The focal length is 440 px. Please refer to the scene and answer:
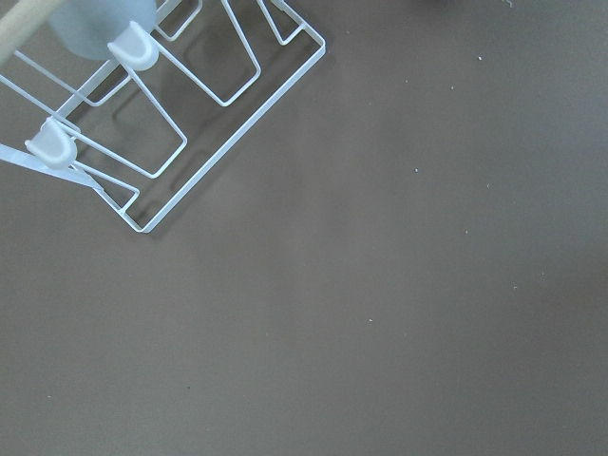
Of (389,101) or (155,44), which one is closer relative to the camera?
(155,44)

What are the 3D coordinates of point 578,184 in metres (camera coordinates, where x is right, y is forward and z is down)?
(0.228, 0.367, -0.038)

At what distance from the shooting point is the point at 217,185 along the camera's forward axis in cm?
38.5

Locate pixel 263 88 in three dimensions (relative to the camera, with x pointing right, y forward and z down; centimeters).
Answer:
(-3.6, 38.7, -12.4)

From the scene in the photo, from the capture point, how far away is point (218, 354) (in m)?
0.377

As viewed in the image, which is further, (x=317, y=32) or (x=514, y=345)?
(x=317, y=32)

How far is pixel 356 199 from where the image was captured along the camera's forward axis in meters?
0.377

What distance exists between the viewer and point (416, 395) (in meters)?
0.365

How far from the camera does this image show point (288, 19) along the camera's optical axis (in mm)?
389

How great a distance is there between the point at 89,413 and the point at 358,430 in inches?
9.09

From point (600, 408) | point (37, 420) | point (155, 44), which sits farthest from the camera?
point (37, 420)

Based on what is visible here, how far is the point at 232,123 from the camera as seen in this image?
0.387 m

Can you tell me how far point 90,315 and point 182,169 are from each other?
0.151 m

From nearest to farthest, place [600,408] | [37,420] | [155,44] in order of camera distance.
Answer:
[155,44]
[600,408]
[37,420]

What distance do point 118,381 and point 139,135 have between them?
0.215m

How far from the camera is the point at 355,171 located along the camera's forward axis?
37.9 cm

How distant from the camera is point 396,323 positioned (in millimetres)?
369

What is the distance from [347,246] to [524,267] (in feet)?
0.483

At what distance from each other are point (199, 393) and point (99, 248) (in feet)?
0.504

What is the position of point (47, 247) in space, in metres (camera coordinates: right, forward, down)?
(-0.229, 0.392, 0.015)

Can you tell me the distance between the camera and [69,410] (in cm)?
38.2

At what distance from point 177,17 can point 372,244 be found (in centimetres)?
26.6
